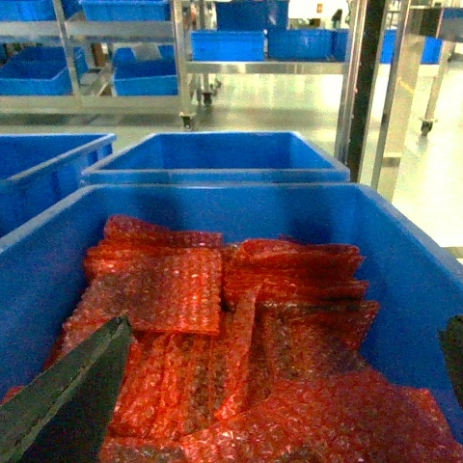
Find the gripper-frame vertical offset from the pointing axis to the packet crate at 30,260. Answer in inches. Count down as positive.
4.2
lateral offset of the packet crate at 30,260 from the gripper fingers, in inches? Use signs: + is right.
-7.7
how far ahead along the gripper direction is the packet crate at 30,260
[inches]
7.4
